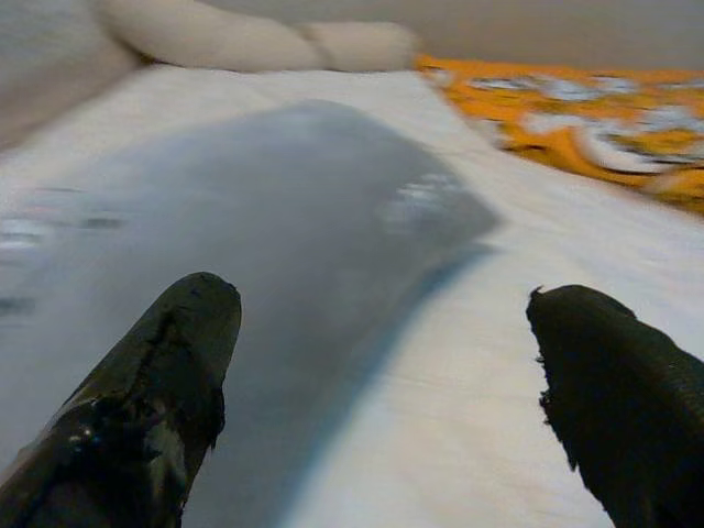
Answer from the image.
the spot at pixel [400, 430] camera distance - 29.9 centimetres
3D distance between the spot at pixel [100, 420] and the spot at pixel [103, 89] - 97.2 centimetres
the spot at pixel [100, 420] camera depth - 5.6 centimetres
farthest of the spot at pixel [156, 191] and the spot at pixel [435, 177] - the spot at pixel [435, 177]
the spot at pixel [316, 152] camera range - 31.4 centimetres
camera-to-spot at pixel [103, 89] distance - 84.8 centimetres
